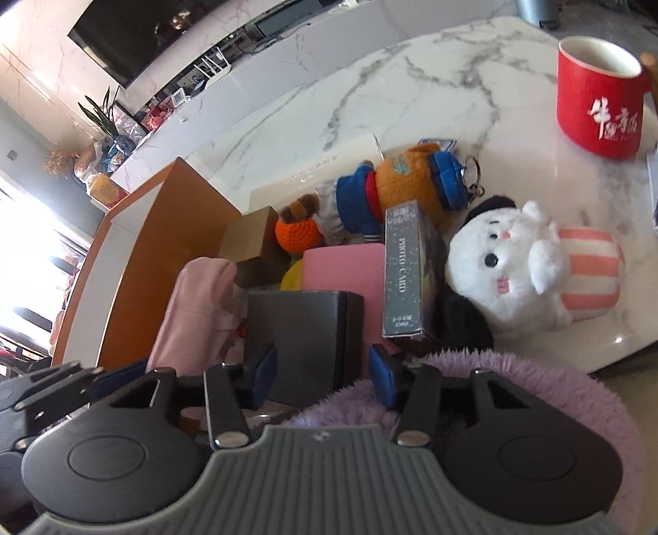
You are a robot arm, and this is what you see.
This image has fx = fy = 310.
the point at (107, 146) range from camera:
1868 millimeters
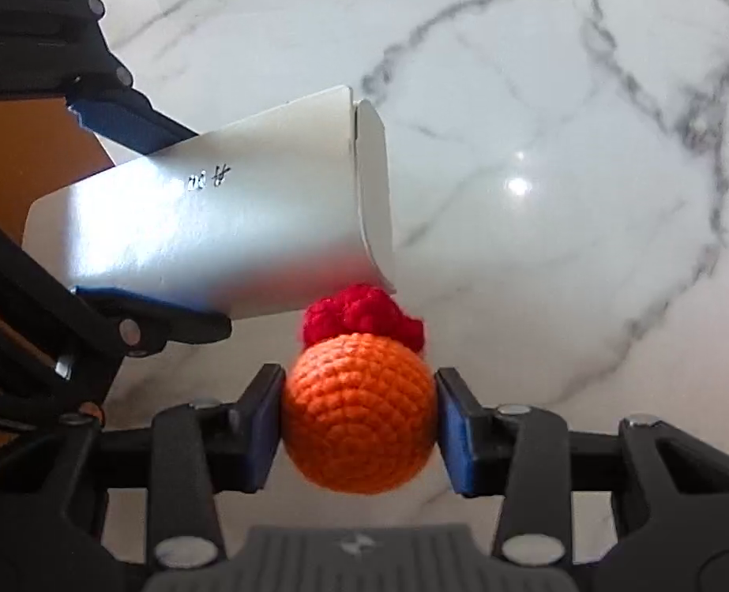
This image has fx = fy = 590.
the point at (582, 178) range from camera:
284 millimeters
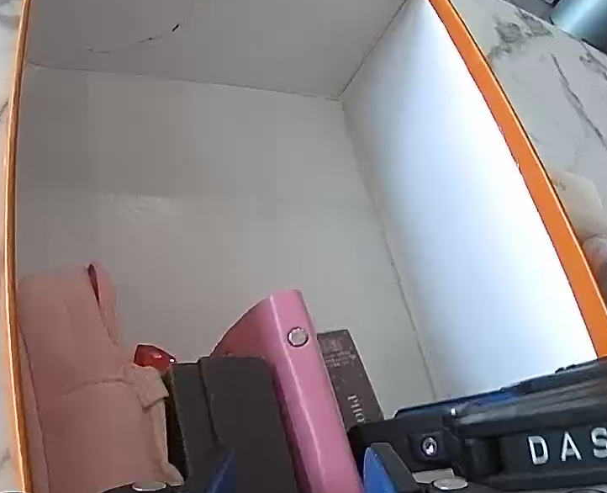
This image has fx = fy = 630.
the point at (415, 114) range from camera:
339 millimeters
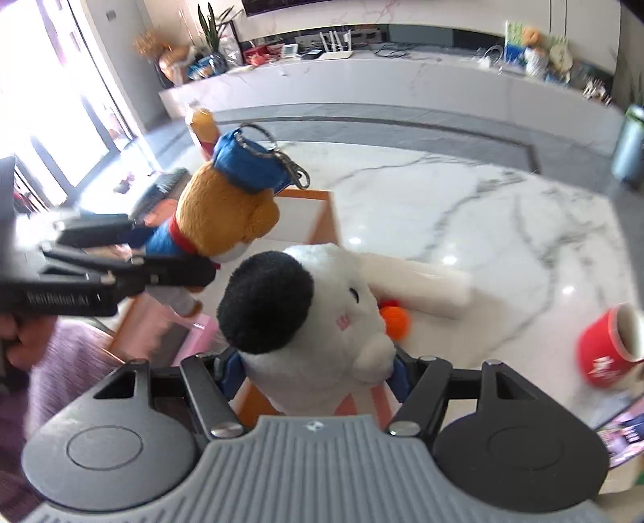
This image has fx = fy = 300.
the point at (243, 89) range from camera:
1833 millimeters
